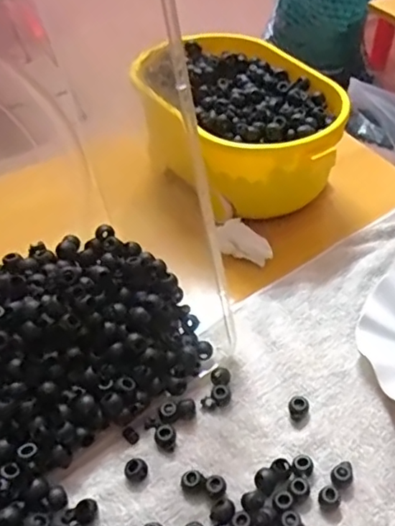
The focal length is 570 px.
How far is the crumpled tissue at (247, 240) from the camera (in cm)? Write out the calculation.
Opposite edges: (216, 225), (265, 263)
Physical size ~ 5.9 cm
Size in pixels = sqrt((265 - 216)**2 + (263 - 225)**2) = 62 px
Distance = focal length * physical size / size in pixels = 570 * 5.9 / 62 = 54.2 cm
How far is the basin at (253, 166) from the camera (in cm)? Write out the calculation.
Opposite edges: (141, 104), (350, 104)
Physical size ~ 21.9 cm
Size in pixels = 350 - 141 = 209 px
Distance = focal length * physical size / size in pixels = 570 * 21.9 / 209 = 59.7 cm
